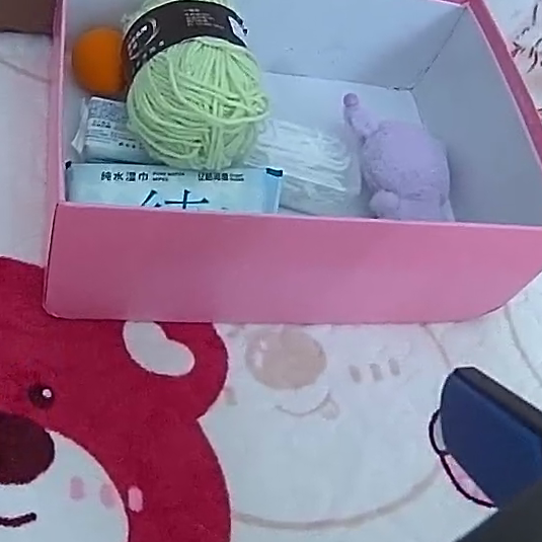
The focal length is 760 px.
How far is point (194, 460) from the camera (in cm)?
37.3
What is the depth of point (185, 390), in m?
0.395
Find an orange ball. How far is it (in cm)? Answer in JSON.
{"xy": [96, 59], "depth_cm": 47.8}
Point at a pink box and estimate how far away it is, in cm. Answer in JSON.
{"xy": [300, 273], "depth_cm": 38.5}
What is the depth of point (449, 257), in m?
0.388
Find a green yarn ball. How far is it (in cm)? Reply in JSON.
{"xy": [196, 102], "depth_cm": 40.0}
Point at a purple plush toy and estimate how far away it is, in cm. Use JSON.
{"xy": [406, 173], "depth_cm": 47.1}
